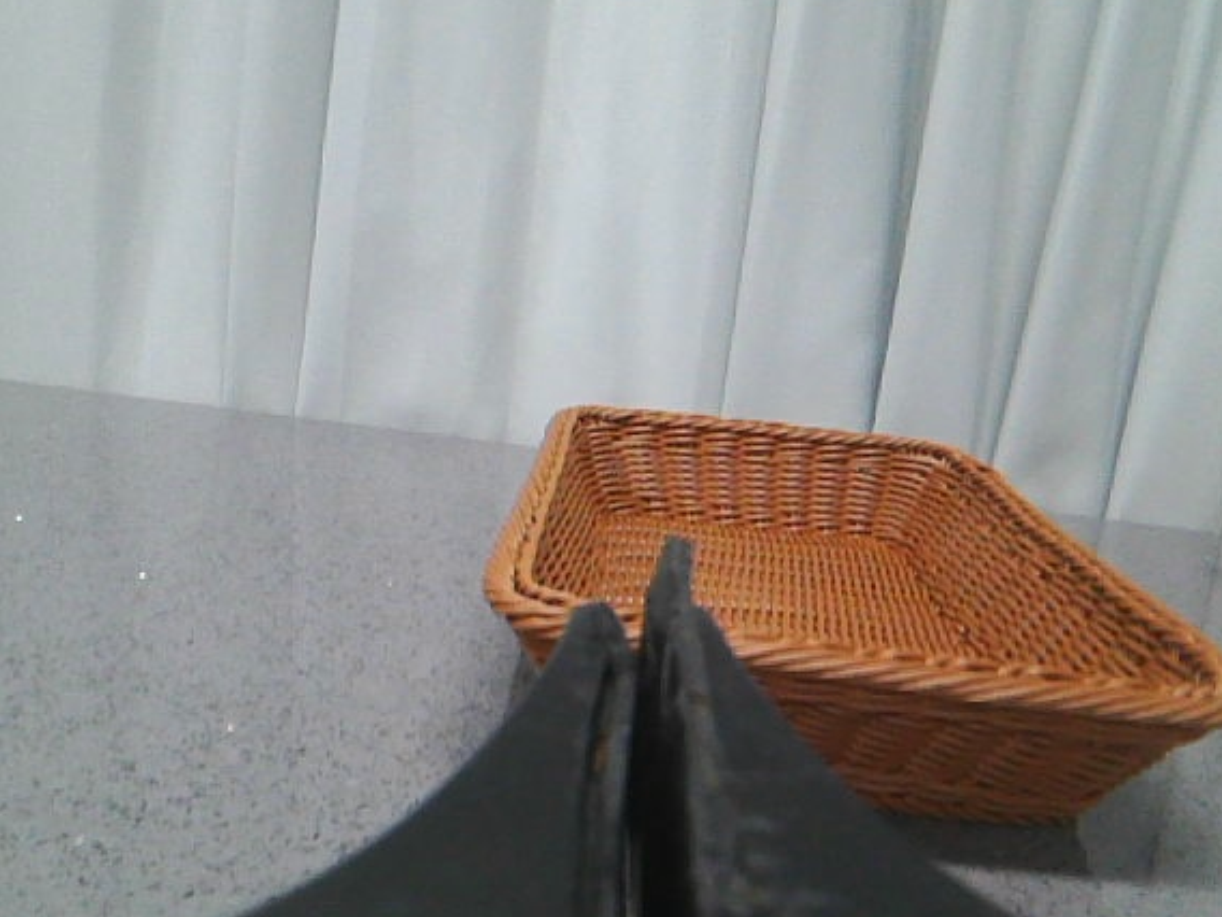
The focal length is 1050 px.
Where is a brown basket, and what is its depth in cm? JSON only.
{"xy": [973, 666], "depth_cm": 30.9}
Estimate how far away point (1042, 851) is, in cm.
34.1
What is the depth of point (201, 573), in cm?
47.6
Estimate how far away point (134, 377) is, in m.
0.785
